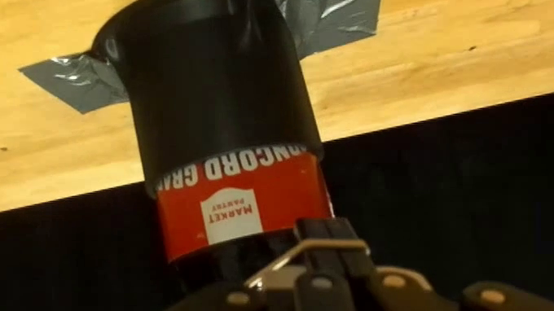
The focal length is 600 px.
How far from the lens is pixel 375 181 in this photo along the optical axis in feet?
2.658

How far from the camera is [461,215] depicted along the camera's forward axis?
0.800m

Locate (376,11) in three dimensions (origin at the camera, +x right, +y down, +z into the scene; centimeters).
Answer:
(4.8, -7.0, 30.2)

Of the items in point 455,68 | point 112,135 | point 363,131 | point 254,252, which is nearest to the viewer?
point 254,252

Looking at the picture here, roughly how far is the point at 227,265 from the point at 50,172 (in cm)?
24.3

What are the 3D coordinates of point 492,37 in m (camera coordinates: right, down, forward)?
(0.128, -0.070, 0.376)

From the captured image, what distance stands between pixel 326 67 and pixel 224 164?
5.77 inches

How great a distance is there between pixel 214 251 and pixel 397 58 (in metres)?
0.199

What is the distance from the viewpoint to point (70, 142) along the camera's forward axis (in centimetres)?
37.0

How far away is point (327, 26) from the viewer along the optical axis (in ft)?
0.988

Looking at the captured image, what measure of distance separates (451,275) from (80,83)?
610 mm

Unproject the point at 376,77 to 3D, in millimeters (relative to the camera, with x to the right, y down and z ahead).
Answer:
(63, -50, 393)

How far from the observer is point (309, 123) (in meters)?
0.256

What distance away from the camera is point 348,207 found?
0.795 m

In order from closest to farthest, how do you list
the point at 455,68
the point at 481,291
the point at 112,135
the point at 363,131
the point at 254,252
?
the point at 481,291 → the point at 254,252 → the point at 112,135 → the point at 455,68 → the point at 363,131

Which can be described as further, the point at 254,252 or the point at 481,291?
the point at 254,252

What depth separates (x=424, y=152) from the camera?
32.45 inches

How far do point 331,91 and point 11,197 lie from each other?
0.854 ft

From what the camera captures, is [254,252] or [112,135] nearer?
[254,252]

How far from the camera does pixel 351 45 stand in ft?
1.099

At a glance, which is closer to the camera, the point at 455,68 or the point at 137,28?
the point at 137,28

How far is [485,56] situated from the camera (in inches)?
15.96

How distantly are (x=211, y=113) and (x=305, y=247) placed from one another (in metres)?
0.097
